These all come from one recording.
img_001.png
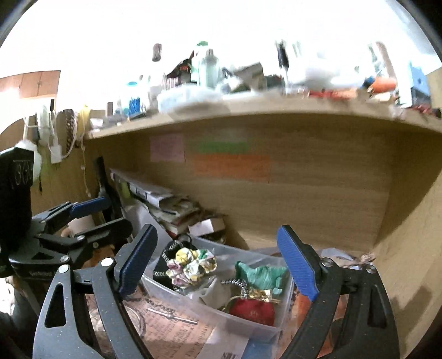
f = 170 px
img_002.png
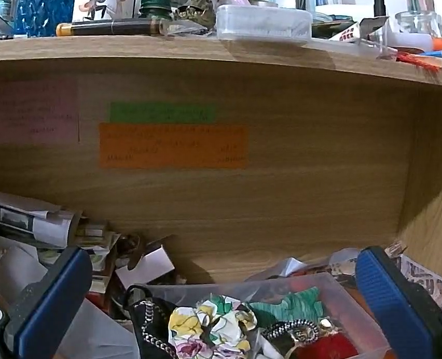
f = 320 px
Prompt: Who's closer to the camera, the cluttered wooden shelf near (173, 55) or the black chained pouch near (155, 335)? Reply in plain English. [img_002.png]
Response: Closer: the cluttered wooden shelf

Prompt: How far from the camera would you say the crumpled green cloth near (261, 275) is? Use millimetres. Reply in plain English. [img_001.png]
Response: Around 280 mm.

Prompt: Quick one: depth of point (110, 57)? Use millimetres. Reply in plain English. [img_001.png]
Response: About 476 mm from the camera.

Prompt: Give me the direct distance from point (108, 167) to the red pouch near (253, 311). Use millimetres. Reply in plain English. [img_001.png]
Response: Just about 536 mm.

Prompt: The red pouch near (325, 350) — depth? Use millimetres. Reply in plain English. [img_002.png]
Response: Looks like 291 mm.

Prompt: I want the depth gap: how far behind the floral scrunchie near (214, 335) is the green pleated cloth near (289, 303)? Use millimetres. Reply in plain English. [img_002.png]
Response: 98 mm more distance.

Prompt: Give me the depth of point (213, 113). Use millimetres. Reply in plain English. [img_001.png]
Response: Roughly 173 mm.

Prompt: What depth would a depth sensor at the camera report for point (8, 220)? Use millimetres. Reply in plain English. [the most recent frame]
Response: Estimated at 276 mm.

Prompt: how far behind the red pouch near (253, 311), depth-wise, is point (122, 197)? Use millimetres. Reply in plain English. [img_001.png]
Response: 195 mm more distance.

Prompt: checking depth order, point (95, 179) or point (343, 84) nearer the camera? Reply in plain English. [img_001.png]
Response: Point (343, 84), I think.

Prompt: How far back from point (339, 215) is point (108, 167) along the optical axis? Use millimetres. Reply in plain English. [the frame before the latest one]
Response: Roughly 148 mm farther from the camera.

